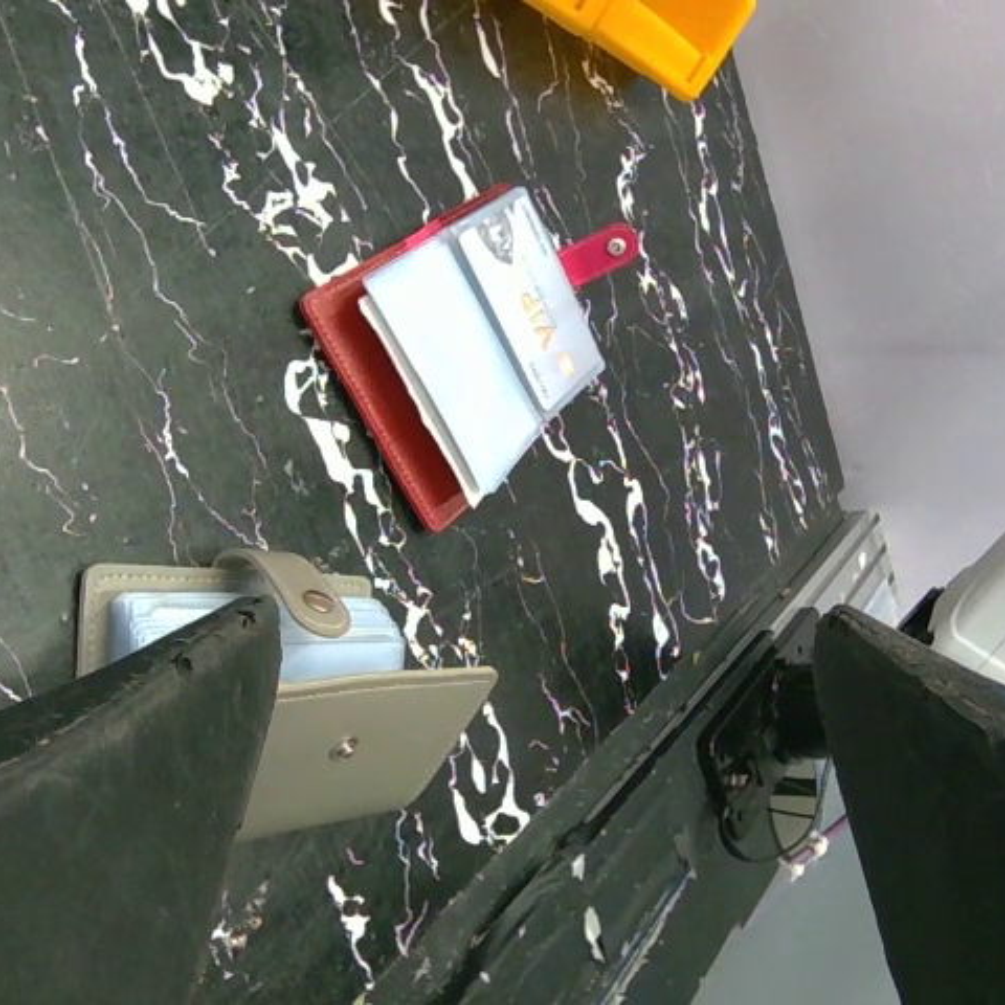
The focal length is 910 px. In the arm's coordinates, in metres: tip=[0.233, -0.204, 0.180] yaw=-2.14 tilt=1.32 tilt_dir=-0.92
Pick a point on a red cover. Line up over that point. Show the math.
Red cover: pixel (354, 350)
Where the gripper would land: (51, 669)
Error right in the picture ≈ 0.090 m
Error up in the picture ≈ 0.126 m
Picture right, in the arm's axes = (cos(yaw), sin(yaw)) = (cos(-2.14), sin(-2.14)) = (-0.539, -0.842)
Picture up, in the arm's axes = (-sin(yaw), cos(yaw)) = (0.842, -0.539)
Move = error right · picture right + error up · picture up = 0.090 · (-0.539, -0.842) + 0.126 · (0.842, -0.539) = (0.058, -0.144) m
New position = tip + move = (0.233, -0.204) + (0.058, -0.144) = (0.291, -0.348) m
Distance to move = √(0.058² + (-0.144)²) = 0.155 m
Already lined up (within 0.02 m)? 0.155 ≥ 0.02, so no
